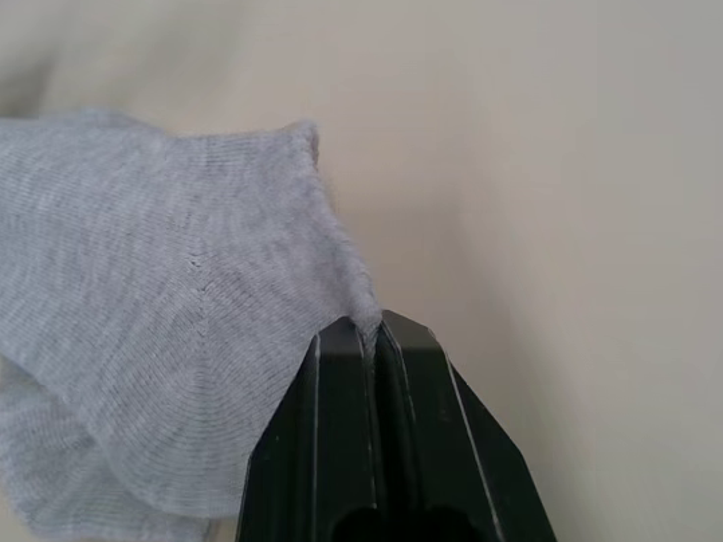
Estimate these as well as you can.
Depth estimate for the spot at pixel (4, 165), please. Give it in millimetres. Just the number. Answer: 148
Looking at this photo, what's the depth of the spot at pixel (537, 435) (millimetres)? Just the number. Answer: 109
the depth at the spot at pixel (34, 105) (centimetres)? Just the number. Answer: 29.8
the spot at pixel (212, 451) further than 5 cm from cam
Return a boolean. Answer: true
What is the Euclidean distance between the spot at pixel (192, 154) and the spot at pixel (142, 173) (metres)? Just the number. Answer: 0.015
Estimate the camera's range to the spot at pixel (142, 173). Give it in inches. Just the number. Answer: 5.0
